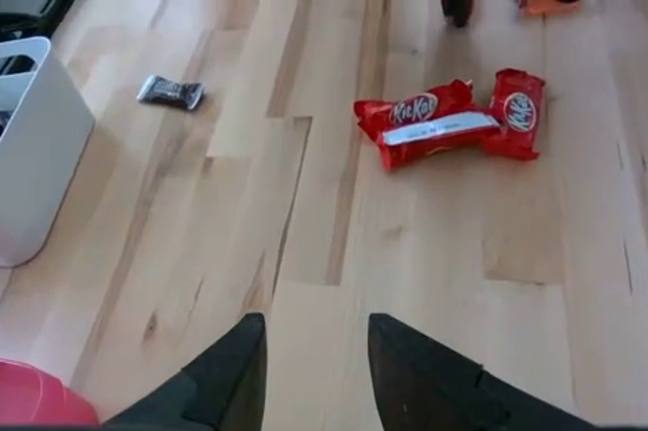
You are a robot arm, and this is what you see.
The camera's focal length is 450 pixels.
how far till the fingertips are even with the red-wrapped candy at <518, 96>
(Unit: centimetres) Answer: about 24.4 centimetres
Please say if the red-wrapped candy at <518, 96> is on the left or right of the tool. Answer: right
